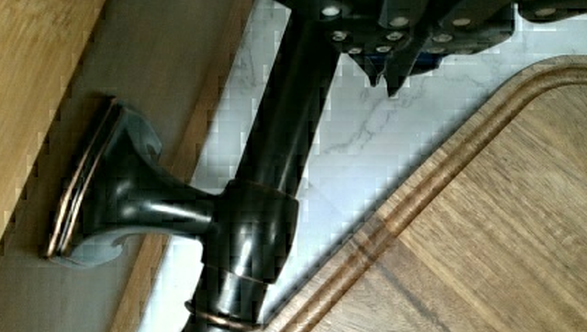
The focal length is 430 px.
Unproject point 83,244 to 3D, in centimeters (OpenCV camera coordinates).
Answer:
(-5.6, 2.1, 11.7)

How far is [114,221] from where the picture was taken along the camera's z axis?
118 mm

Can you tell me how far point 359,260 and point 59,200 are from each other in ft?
0.434

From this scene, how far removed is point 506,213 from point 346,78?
0.105m

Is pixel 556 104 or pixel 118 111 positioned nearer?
pixel 118 111

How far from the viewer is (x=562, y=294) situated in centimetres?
20.0

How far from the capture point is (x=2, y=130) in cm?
9.7

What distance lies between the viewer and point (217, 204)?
0.121 m

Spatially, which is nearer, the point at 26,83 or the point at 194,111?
the point at 26,83

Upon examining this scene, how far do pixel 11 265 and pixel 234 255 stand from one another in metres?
0.052

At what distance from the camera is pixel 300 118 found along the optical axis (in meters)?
0.120

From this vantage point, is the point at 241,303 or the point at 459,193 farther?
the point at 459,193

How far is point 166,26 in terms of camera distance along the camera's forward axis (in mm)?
144

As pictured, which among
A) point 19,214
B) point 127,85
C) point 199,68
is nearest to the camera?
point 19,214

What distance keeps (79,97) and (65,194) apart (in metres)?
0.026

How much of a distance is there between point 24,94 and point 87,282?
0.265ft

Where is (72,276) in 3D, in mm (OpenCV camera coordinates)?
(-70, 35, 140)

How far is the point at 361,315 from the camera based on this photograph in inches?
7.79

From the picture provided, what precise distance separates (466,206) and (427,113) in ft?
0.179

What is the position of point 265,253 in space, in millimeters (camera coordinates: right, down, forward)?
(-7, 23, 116)

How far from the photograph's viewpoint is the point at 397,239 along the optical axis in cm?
20.5

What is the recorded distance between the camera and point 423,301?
0.654ft

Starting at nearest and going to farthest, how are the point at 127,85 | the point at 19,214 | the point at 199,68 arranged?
1. the point at 19,214
2. the point at 127,85
3. the point at 199,68
